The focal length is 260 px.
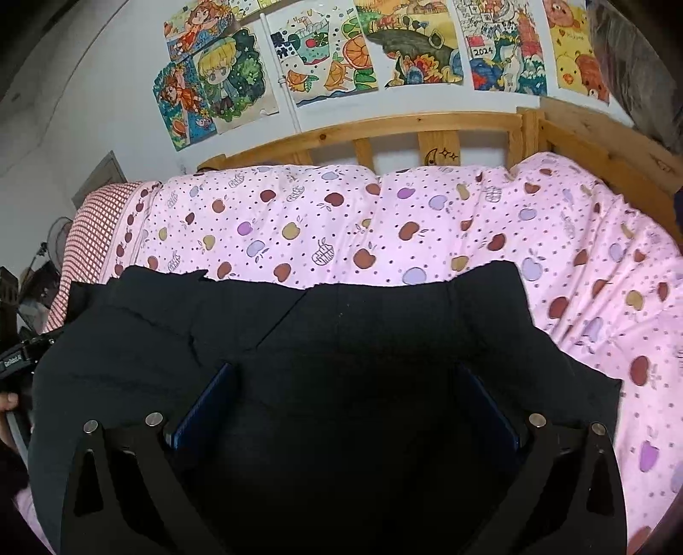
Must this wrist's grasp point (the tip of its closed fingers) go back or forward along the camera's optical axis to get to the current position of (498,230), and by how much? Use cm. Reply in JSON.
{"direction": "forward", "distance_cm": 9.4}

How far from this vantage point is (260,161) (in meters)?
0.738

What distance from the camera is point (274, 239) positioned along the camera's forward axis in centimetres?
27.7

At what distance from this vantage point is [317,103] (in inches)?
25.71

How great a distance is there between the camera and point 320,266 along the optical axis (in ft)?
0.829

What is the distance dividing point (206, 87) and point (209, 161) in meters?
0.269

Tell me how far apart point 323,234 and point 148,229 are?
25.6 cm

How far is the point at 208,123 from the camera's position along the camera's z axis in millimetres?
665

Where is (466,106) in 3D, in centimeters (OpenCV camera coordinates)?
(38.1, -58.6, 63.0)

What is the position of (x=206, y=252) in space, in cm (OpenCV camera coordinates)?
(-16.5, -4.4, 27.9)

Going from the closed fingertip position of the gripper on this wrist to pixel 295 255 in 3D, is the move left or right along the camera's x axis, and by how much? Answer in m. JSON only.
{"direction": "left", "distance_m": 0.053}

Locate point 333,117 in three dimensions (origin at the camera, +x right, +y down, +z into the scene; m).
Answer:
(-0.042, -0.528, 0.688)

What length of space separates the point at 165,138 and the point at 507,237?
1.060 metres

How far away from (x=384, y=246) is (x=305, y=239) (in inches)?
3.30

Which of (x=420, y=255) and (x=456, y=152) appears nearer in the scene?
(x=420, y=255)

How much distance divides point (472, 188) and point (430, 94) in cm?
59.6

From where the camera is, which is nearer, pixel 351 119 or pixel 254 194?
pixel 254 194

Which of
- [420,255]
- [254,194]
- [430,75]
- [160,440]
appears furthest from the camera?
[430,75]

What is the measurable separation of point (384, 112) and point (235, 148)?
499 mm

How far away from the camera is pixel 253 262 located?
10.47 inches

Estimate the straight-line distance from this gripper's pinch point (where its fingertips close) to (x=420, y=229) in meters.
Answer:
0.176

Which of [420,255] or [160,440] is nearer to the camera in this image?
[160,440]

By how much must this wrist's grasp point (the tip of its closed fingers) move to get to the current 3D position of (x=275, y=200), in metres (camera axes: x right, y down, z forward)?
(-0.089, -0.148, 0.179)

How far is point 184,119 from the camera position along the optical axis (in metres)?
0.640

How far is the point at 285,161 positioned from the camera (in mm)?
761

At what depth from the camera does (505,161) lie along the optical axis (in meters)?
0.685

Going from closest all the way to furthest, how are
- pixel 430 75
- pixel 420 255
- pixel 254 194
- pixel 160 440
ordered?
pixel 160 440 < pixel 420 255 < pixel 254 194 < pixel 430 75
